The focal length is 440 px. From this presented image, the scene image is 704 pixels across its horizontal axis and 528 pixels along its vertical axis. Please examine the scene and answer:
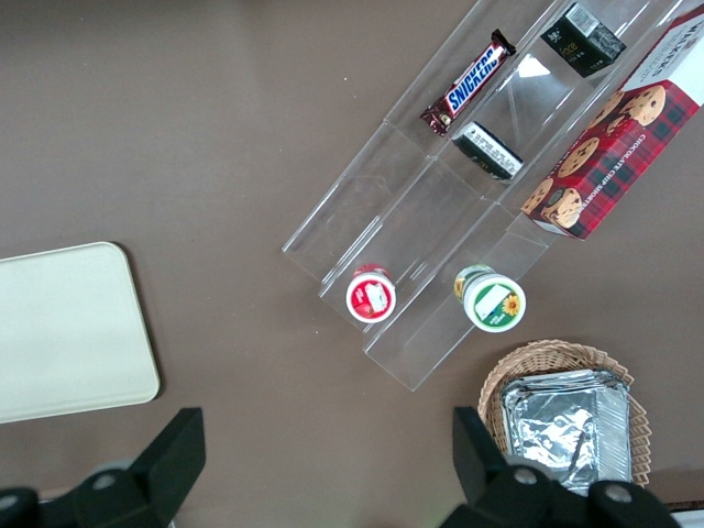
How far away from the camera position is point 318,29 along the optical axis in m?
0.576

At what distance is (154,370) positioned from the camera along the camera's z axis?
0.674 meters

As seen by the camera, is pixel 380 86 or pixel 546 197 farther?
pixel 380 86

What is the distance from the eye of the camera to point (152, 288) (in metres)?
0.651

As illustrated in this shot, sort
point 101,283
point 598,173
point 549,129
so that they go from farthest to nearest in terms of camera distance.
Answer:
point 101,283 → point 549,129 → point 598,173

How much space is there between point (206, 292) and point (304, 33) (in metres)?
0.385

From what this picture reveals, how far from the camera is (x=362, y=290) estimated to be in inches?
17.10

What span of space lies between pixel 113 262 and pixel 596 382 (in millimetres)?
697

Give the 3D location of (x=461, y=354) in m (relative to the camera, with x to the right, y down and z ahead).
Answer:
(0.153, 0.141, 0.652)

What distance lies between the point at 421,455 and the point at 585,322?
317mm

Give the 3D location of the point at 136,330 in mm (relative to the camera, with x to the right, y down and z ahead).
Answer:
(-335, 106, 662)

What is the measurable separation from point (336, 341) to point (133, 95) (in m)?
0.444

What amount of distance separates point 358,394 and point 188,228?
352mm

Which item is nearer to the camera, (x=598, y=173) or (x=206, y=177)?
(x=598, y=173)

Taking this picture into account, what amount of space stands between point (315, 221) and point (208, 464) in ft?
1.401

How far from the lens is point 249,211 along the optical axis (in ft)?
2.044

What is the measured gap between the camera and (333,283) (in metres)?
0.620

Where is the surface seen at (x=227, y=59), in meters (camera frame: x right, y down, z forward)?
(-0.176, -0.269, 0.586)

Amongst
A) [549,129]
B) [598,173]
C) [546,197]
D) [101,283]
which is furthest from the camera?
[101,283]

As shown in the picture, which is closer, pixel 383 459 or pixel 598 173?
pixel 598 173

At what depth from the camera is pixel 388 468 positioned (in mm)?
686

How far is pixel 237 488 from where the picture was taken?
0.706 m

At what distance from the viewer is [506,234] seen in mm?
485
